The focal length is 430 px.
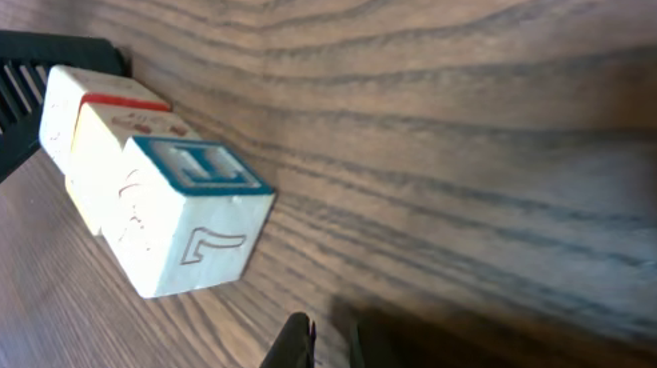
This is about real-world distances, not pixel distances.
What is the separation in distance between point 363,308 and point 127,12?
0.517 ft

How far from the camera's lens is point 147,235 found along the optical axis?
10.5cm

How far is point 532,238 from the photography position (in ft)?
0.246

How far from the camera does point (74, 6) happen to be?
0.723 feet

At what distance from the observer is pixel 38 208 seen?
254mm

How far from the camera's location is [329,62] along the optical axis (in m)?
0.107

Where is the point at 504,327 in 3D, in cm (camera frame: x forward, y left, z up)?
(7.8, -3.2, -2.6)

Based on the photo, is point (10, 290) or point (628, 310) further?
point (10, 290)

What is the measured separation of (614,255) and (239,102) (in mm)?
102

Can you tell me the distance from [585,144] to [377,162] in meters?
0.042

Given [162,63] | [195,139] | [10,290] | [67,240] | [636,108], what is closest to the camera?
[636,108]

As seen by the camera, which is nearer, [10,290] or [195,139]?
[195,139]

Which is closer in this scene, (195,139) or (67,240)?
(195,139)

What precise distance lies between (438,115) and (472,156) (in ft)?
0.037

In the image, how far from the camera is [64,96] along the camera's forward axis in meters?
0.140

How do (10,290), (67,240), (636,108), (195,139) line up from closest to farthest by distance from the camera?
(636,108)
(195,139)
(67,240)
(10,290)

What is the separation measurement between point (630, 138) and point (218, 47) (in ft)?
0.377

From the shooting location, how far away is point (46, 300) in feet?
0.799

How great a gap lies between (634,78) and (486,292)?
0.144ft

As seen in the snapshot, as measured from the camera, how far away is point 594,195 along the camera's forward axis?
69 mm

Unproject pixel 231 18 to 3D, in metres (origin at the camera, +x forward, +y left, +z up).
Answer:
(0.133, 0.030, 0.051)

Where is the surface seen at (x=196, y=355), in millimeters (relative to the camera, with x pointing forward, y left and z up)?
(144, 43, -56)

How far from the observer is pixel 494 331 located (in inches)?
3.12
